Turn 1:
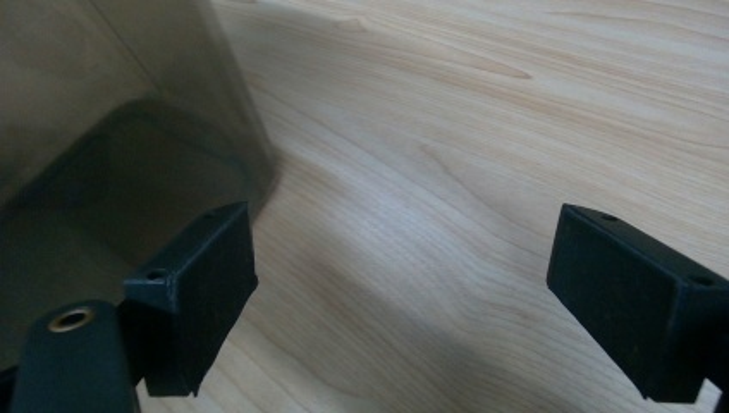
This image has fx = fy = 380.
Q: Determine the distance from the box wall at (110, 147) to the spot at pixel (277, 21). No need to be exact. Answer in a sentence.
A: It's about 118 millimetres.
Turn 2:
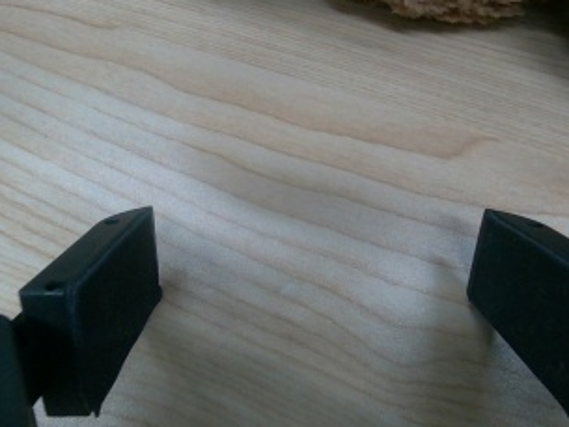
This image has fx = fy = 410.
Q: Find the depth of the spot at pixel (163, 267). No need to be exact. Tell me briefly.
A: Maybe 104 millimetres.
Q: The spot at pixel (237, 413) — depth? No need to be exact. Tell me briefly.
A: Roughly 89 millimetres.
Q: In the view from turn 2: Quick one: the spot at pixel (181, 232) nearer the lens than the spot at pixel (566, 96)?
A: yep
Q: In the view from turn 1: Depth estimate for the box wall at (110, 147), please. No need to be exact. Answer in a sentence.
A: The camera is 195 millimetres from the box wall at (110, 147).
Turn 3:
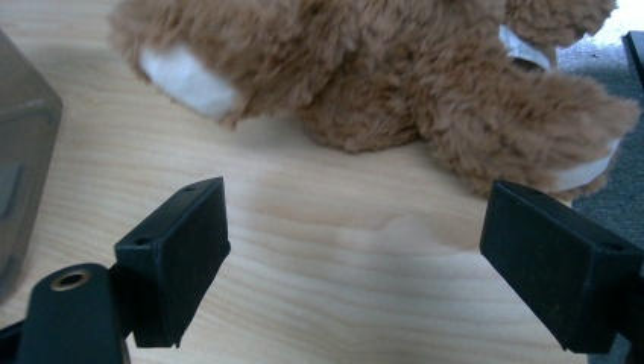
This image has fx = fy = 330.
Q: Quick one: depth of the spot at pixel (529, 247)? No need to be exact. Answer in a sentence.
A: I'd estimate 71 millimetres.
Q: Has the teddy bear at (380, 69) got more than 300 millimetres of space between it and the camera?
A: nope
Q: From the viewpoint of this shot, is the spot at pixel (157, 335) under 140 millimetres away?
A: yep
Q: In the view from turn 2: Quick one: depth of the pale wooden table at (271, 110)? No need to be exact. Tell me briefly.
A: Maybe 130 millimetres.
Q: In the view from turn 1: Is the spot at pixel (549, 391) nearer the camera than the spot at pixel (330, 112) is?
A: yep
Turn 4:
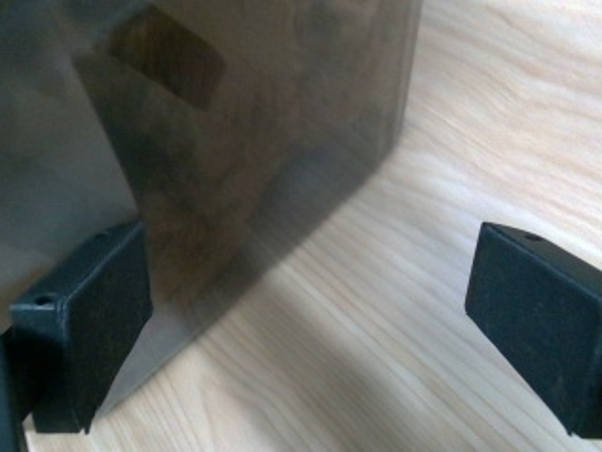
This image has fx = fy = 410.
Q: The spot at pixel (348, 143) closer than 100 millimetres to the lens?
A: nope
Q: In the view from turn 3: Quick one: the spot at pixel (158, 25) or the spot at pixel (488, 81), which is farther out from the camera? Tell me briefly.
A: the spot at pixel (488, 81)
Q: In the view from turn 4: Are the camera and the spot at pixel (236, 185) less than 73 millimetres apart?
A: nope
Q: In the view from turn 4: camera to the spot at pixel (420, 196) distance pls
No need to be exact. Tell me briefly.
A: Estimated at 173 millimetres.
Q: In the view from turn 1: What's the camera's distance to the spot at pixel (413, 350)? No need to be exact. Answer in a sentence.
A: It's about 125 millimetres away.
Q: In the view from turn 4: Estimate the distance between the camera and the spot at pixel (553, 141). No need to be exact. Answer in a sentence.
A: I'd estimate 174 millimetres.
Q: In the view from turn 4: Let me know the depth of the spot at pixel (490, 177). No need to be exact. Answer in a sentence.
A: That's 171 millimetres.
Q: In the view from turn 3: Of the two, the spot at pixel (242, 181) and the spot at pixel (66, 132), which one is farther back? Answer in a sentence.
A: The spot at pixel (66, 132) is further.
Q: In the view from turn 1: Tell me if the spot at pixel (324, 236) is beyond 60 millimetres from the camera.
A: yep
